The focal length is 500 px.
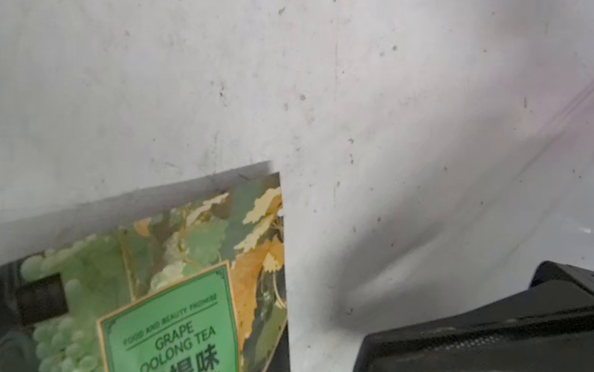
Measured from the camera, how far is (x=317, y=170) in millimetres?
152

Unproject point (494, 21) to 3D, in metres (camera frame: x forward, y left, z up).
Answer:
(0.199, -0.073, 0.059)

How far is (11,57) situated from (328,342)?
0.419ft

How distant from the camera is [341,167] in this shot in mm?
159

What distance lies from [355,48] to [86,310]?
101 millimetres

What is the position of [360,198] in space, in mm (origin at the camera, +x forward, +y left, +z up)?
(168, -20, -3)

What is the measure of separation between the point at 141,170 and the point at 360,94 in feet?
0.241

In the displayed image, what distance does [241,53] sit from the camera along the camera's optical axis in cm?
12.5

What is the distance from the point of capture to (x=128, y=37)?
104mm

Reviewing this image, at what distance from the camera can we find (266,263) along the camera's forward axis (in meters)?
0.145

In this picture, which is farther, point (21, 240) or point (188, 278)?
point (188, 278)

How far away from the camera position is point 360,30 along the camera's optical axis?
0.151 m

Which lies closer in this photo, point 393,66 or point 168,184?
point 168,184

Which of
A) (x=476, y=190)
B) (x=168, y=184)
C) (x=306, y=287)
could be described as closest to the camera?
(x=168, y=184)

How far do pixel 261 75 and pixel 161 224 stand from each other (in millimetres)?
44

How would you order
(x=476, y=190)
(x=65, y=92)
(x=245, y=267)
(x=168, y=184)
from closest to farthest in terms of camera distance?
(x=65, y=92) < (x=168, y=184) < (x=245, y=267) < (x=476, y=190)

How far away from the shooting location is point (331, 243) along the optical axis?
0.536 feet

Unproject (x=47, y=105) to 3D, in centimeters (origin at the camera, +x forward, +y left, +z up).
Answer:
(9.6, 5.1, 1.5)

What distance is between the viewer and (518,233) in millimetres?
248

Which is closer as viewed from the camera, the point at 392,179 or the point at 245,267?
the point at 245,267

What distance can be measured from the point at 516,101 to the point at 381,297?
10.0 cm

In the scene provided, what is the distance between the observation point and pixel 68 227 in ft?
0.346

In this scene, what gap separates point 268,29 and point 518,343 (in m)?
0.099
